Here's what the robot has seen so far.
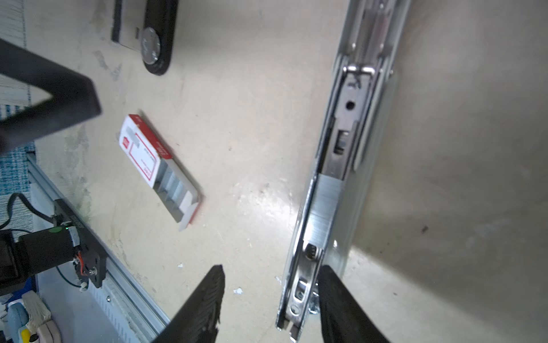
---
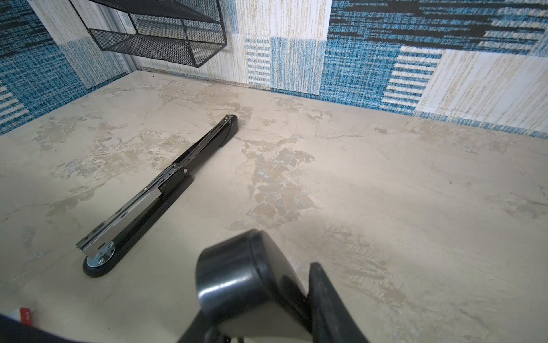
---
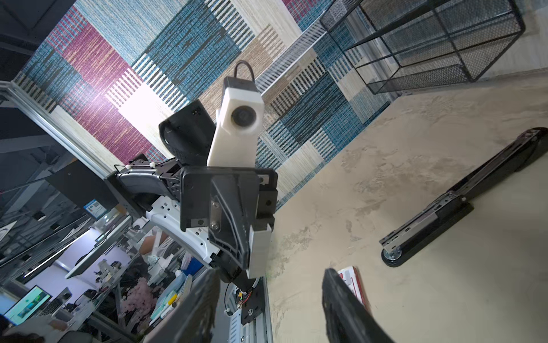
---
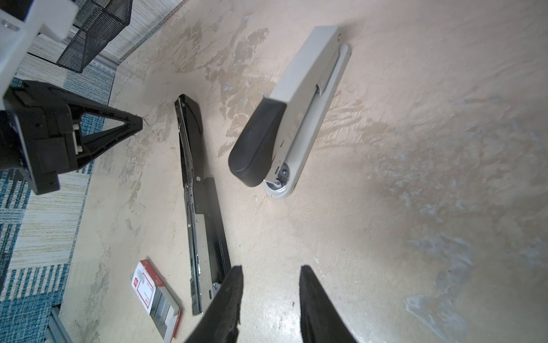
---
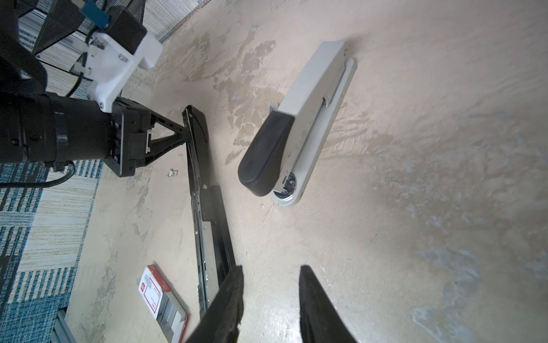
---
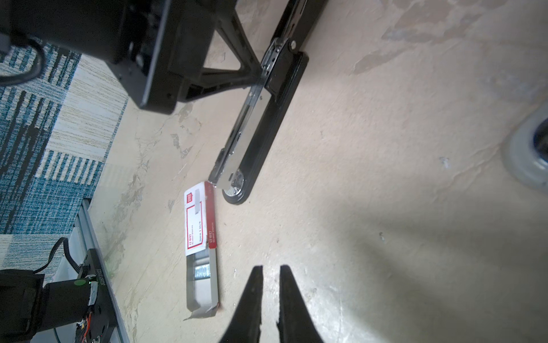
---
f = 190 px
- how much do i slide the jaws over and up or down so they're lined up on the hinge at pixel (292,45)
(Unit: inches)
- 0.9 inches right; 4.0 inches up
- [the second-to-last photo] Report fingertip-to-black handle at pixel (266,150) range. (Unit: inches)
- 3.3 inches
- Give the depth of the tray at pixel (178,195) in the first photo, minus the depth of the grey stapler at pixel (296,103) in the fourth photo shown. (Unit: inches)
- 1.1 inches
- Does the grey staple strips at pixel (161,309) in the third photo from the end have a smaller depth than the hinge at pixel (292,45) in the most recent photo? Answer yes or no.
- no
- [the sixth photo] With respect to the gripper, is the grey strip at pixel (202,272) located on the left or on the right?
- left
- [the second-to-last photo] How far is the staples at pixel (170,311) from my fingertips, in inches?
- 9.9 inches
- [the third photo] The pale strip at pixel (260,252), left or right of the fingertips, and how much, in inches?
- 0.2 inches left
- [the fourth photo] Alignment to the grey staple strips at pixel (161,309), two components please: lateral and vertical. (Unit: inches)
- 5.7 inches left; 7.3 inches down
